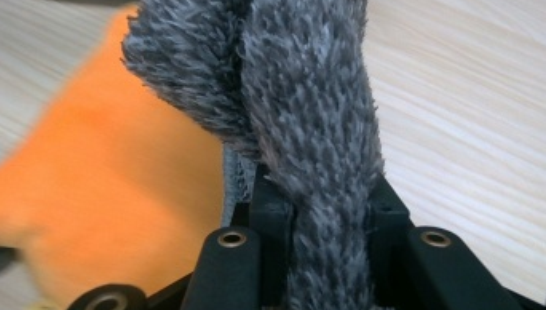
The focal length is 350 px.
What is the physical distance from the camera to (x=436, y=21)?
0.903 ft

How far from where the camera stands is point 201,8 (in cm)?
7.9

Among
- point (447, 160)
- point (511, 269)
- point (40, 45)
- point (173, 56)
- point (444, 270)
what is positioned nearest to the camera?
point (444, 270)

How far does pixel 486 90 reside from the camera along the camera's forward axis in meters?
0.250

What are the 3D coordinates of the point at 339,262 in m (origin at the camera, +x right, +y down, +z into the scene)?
(0.014, 0.023, 0.072)

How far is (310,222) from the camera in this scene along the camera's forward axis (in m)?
0.074

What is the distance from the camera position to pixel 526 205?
0.215m

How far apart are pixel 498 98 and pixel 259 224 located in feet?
0.813

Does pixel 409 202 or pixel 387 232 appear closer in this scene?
pixel 387 232

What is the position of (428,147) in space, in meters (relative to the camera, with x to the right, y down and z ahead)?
(0.105, -0.005, 0.229)

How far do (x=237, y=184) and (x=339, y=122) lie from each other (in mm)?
41

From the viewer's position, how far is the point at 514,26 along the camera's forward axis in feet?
0.907

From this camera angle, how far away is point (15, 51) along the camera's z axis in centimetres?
24.9

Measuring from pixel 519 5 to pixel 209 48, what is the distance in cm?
31.8

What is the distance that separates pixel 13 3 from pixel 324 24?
0.295m

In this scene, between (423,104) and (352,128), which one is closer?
(352,128)

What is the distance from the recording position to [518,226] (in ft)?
0.687

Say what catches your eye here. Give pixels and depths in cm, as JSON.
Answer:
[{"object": "grey cloth", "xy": [305, 90], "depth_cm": 7.3}]
